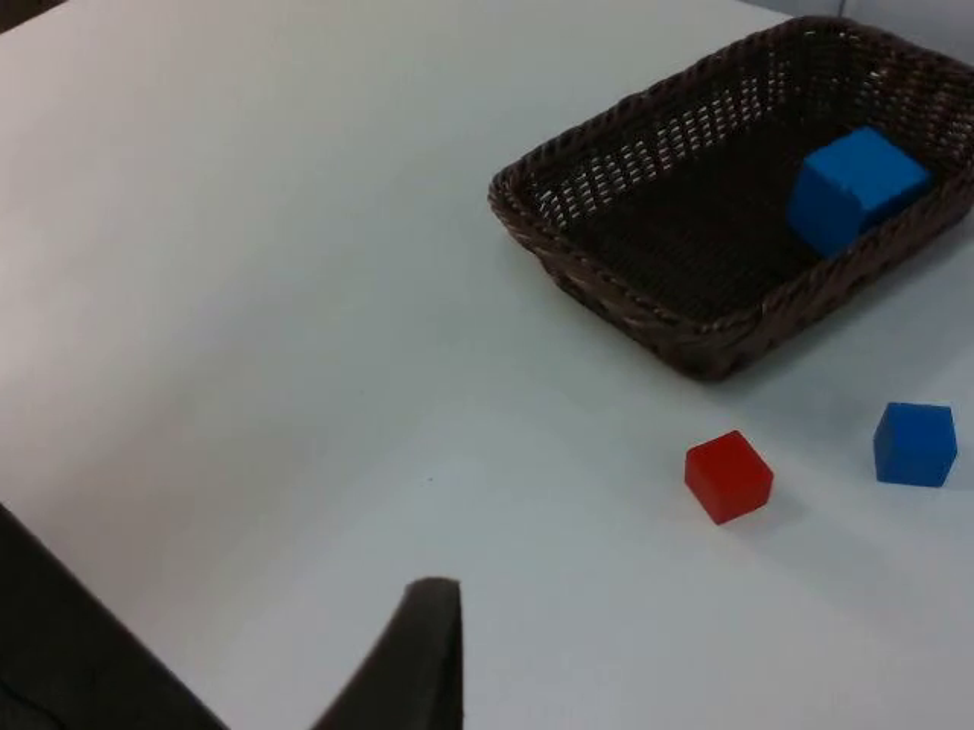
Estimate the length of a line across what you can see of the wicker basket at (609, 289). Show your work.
True size ~ 27.7 cm
Edge pixels: (573, 297), (963, 63)
Size in pixels = sqrt((963 - 573)**2 + (297 - 63)**2) = 455 px
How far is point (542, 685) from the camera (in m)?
0.404
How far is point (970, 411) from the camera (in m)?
0.482
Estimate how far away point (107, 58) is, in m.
0.804
